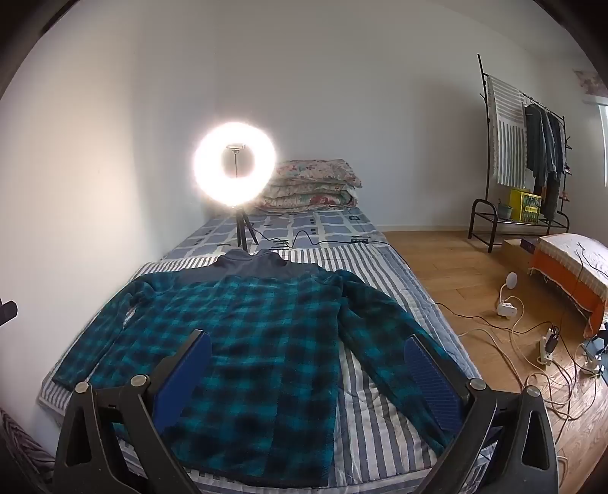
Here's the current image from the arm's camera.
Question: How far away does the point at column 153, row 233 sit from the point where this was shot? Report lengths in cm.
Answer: I'd estimate 93.3 centimetres.

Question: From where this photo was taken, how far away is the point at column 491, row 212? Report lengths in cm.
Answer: 170.1 centimetres or so.

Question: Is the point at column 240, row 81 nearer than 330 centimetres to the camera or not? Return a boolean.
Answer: true

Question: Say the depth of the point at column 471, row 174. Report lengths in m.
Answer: 1.840 metres or so.

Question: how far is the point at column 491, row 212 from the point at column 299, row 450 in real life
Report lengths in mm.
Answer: That's roughly 2425 millimetres.

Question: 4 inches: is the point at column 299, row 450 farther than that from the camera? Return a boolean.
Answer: true

